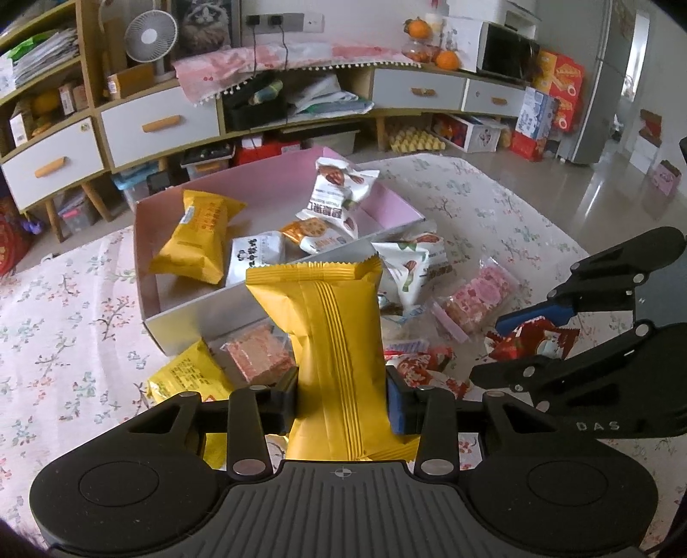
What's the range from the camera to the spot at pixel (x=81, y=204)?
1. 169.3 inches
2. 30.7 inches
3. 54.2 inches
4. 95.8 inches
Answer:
2
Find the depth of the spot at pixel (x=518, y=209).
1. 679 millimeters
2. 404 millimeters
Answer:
2
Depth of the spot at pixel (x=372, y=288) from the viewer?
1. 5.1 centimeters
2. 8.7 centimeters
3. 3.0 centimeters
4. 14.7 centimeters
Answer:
4
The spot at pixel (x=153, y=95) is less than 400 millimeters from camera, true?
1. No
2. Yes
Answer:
1
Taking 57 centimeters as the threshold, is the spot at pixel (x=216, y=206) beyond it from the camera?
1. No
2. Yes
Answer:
1
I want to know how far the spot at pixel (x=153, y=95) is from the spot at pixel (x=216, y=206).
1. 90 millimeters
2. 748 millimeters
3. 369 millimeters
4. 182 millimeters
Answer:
2
